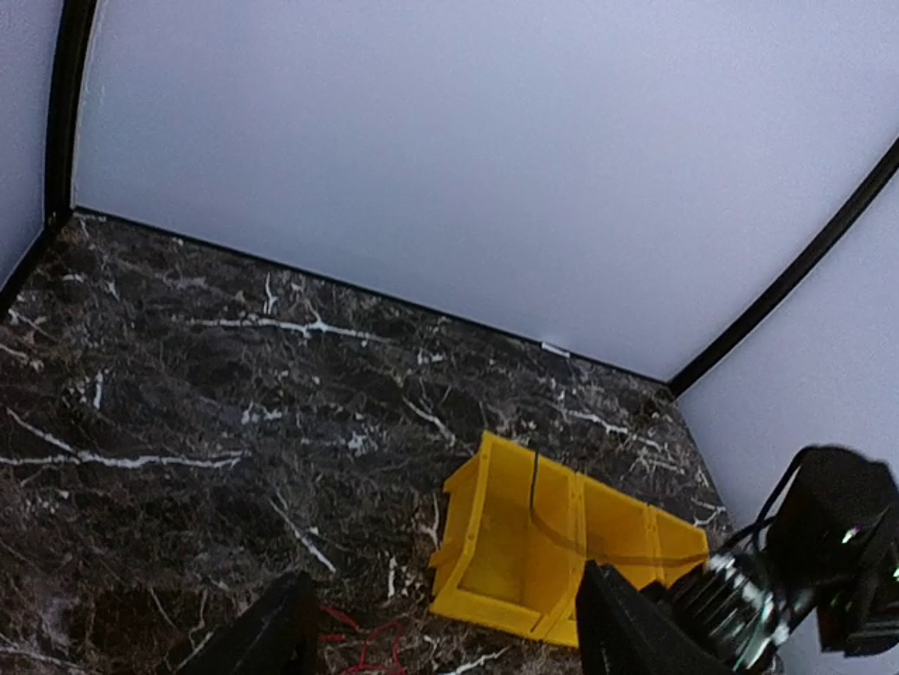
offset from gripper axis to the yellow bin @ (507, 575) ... Right by 6.8 cm, down by 32.1 cm
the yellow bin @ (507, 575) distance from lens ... 45.6 cm
